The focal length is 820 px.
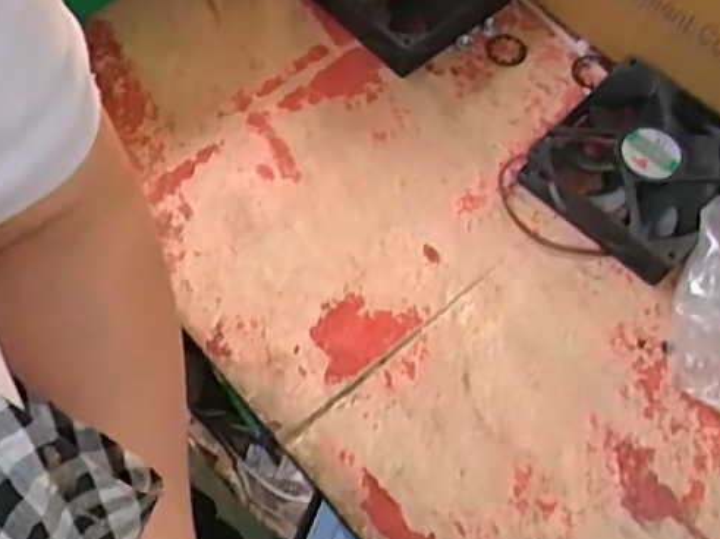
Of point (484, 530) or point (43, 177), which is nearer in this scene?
point (43, 177)

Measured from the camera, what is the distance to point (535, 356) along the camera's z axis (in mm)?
402

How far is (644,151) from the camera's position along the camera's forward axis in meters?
0.430

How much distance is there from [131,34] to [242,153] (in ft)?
0.380

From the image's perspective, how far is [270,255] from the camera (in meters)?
0.422

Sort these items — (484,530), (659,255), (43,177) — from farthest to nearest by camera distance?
(659,255) → (484,530) → (43,177)

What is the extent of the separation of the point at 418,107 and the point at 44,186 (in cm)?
27.1

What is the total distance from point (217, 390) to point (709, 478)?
497 millimetres

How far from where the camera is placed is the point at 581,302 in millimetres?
419

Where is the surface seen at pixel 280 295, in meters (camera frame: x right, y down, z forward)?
(-0.040, 0.013, 0.410)

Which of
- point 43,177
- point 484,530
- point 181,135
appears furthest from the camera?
point 181,135

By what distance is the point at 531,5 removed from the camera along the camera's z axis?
500 millimetres

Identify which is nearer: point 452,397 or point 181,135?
point 452,397

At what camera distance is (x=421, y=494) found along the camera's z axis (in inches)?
14.72

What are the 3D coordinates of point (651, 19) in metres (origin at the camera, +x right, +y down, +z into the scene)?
(0.158, -0.136, 0.459)

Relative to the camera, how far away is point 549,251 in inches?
16.99

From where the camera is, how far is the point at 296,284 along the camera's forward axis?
0.413 m

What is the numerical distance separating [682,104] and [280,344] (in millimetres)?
248

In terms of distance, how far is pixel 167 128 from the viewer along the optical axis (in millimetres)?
454

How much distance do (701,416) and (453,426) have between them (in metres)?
0.116

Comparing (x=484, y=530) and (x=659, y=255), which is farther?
(x=659, y=255)

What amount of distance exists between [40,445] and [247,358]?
23.5 cm

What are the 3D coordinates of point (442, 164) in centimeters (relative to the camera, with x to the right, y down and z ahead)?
(4.5, -5.7, 45.6)
